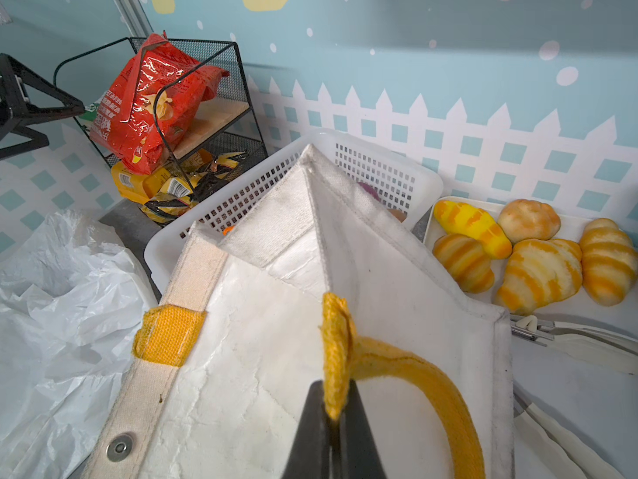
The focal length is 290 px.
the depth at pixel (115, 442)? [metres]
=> Roughly 0.212 metres
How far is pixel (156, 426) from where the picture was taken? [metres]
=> Roughly 0.222 metres
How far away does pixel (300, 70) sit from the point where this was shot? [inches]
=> Roughly 21.2 inches
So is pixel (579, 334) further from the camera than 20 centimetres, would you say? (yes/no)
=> Yes
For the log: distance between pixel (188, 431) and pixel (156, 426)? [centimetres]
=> Roughly 2.2 centimetres
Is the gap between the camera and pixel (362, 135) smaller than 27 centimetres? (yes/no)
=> No
